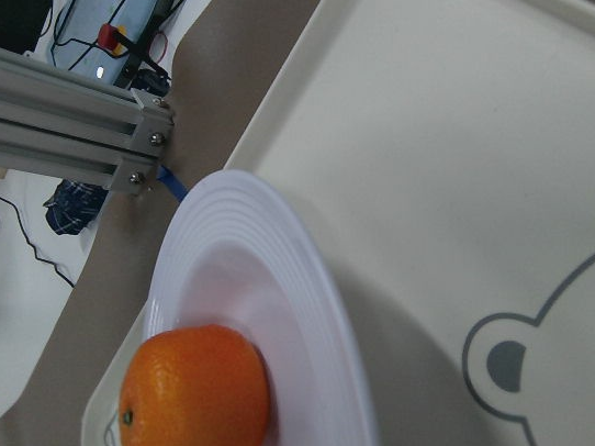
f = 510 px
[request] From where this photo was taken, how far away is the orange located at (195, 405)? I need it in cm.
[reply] 18.8 cm.
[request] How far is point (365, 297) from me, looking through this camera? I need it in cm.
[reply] 21.8 cm.
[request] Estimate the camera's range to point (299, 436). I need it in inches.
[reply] 7.6 in.
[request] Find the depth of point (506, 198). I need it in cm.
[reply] 18.1 cm.
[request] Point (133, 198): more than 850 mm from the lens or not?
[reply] No.
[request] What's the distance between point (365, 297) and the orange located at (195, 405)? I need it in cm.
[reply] 8.2 cm.
